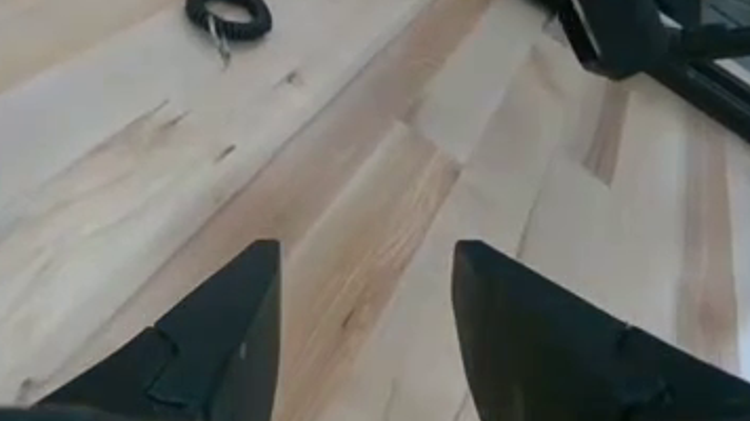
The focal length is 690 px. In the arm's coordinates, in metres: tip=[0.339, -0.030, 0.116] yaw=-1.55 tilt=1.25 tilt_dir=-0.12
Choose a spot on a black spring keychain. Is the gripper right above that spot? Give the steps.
Black spring keychain: at (228, 32)
Going straight down, the gripper lands: below the picture
Gap right in the picture ≈ -0.013 m
Gap up in the picture ≈ 0.255 m
Picture right, in the arm's axes = (cos(yaw), sin(yaw)) = (cos(-1.55), sin(-1.55)) = (0.021, -1.000)
Picture up, in the arm's axes = (-sin(yaw), cos(yaw)) = (1.000, 0.021)
Move = gap right × picture right + gap up × picture up = -0.013 × (0.021, -1.000) + 0.255 × (1.000, 0.021) = (0.255, 0.018) m
Target = tip + move = (0.339, -0.030) + (0.255, 0.018) = (0.594, -0.012) m
Length of the move = √(0.255² + 0.018²) = 0.256 m
Lined up (within 0.02 m)? 0.256 ≥ 0.02, so no
